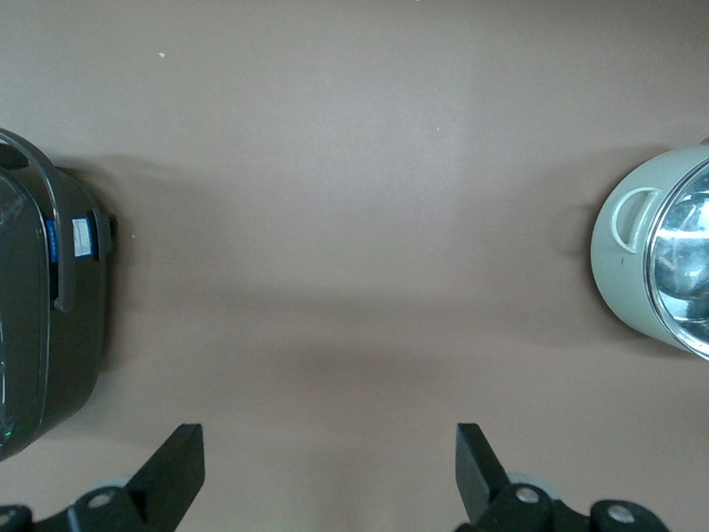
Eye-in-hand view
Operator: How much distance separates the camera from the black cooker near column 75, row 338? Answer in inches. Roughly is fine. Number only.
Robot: 20
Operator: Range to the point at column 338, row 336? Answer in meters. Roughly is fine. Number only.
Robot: 0.60
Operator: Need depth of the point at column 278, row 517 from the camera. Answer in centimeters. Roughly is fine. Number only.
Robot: 65
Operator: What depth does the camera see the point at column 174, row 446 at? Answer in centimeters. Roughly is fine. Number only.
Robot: 13
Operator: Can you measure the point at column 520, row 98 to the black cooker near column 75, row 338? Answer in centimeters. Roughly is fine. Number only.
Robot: 63
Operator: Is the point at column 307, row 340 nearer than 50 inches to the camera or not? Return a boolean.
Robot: True
